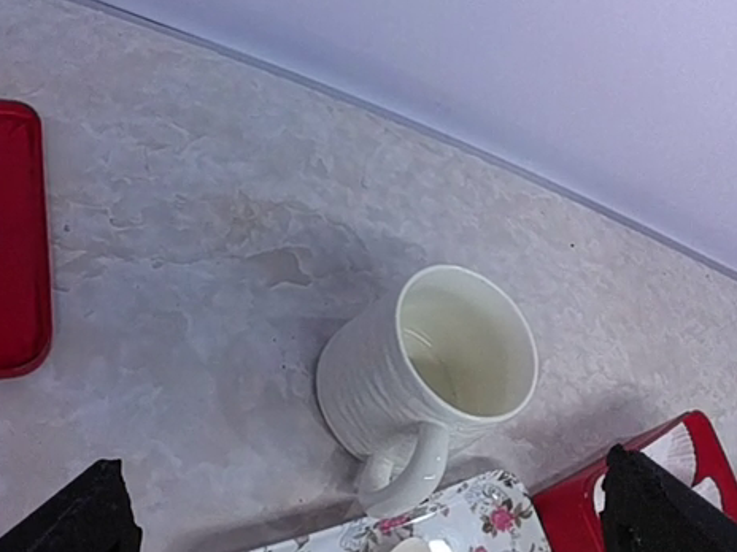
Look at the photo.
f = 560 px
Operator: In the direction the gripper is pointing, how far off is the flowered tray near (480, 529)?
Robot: around 122 mm
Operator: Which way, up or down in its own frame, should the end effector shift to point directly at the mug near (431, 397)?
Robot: down
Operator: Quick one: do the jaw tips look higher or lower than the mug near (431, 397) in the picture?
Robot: lower
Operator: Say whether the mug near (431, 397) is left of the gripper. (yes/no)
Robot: no
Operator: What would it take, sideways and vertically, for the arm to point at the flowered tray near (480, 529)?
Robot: 72 mm to the right; 213 mm down
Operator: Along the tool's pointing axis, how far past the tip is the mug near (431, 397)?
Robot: around 120 mm
